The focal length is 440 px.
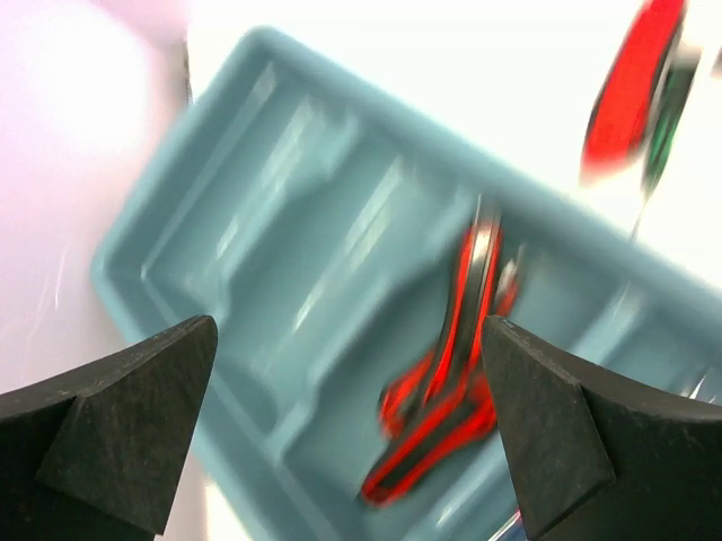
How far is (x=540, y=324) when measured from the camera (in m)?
0.31

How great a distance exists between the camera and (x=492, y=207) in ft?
0.94

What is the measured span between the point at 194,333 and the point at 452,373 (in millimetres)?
204

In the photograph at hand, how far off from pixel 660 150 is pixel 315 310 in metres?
0.29

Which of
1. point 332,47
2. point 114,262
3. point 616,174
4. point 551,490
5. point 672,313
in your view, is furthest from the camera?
point 332,47

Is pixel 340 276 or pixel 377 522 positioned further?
pixel 340 276

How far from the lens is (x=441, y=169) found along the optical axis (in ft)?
0.98

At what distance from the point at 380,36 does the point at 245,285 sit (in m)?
0.28

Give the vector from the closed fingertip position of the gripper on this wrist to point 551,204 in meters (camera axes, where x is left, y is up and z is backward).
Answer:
(-0.109, 0.056, -0.094)

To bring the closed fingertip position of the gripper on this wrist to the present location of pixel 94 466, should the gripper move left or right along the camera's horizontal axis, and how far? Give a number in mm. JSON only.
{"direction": "left", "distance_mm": 46}

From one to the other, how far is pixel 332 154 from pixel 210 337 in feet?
0.82

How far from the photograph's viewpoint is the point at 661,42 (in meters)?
0.30

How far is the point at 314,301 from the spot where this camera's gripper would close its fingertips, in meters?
0.25

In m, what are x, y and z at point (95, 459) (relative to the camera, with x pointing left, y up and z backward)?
(0.052, -0.035, -0.084)

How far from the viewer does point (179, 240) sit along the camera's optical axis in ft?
1.45

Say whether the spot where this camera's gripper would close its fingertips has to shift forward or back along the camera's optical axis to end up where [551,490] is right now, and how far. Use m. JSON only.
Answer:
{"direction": "back", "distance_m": 0.054}

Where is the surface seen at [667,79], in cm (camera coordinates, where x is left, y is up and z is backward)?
(-21.0, 13.7, -30.2)

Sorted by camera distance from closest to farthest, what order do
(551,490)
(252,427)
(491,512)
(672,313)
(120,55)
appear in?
(551,490)
(672,313)
(491,512)
(252,427)
(120,55)

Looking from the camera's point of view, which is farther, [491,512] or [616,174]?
[616,174]

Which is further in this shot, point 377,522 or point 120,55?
point 120,55

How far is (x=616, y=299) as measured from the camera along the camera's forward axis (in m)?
0.25

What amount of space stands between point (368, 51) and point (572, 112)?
21.0cm

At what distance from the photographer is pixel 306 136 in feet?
1.42

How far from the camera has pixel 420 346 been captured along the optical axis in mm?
336

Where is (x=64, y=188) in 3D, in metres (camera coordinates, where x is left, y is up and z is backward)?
(0.289, 0.085, -0.420)

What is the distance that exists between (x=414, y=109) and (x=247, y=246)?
0.17 m

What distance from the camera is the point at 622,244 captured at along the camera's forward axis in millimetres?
224
